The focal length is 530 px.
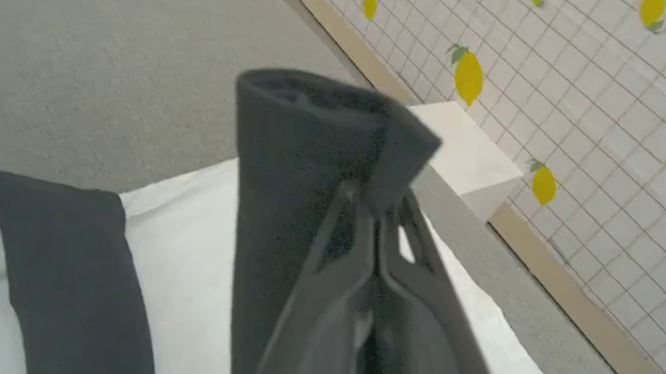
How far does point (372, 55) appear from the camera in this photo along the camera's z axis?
50.61 inches

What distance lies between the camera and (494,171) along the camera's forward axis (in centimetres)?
98.3

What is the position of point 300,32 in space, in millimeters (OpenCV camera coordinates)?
(-40, -194, 649)

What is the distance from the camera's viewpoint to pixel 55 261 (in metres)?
0.291

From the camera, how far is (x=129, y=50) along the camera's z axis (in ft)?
1.619

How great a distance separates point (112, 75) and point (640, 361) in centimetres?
93.5

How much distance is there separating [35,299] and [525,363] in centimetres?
32.5

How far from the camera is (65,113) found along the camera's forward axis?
415 millimetres

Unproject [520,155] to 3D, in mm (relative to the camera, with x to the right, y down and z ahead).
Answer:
(365, -61, 1009)

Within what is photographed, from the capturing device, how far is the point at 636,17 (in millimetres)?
785

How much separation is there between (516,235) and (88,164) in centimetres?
87.2

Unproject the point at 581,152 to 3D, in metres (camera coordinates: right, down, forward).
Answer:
(0.439, -0.061, 0.909)

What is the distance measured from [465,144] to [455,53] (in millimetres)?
211

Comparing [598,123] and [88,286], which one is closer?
[88,286]

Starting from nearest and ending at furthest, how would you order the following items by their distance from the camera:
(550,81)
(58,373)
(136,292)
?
(58,373) → (136,292) → (550,81)

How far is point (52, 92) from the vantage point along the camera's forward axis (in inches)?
16.73

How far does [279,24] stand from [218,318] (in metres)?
0.416

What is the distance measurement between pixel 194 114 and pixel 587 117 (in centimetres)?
70.8

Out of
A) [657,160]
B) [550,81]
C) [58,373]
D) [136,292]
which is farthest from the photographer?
[550,81]

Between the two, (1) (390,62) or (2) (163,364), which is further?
(1) (390,62)

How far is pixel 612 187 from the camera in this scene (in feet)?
2.881

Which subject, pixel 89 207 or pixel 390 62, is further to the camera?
pixel 390 62

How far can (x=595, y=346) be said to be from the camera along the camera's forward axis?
0.968 meters
